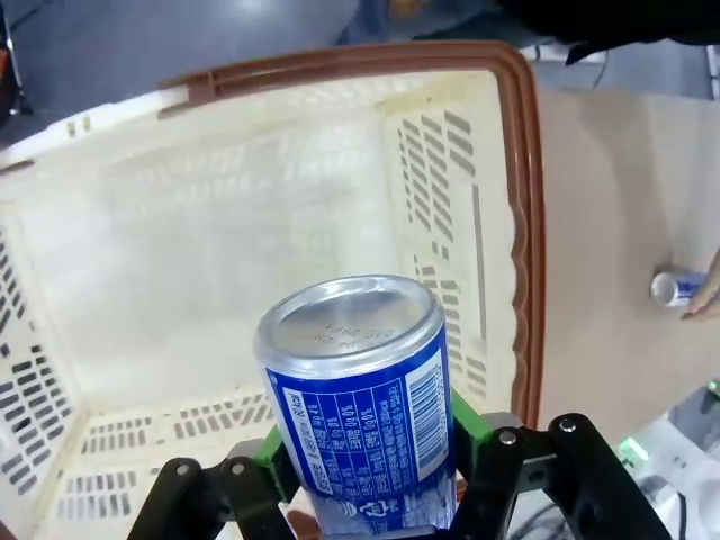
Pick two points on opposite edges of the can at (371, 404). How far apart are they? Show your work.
Real size ~ 4.8 cm
Endpoints: (275, 412), (450, 398)
Apparent size = sqrt((450 - 275)**2 + (412 - 398)**2) = 176 px
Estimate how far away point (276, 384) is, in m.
0.10
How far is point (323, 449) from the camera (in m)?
0.10
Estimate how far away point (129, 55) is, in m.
0.76
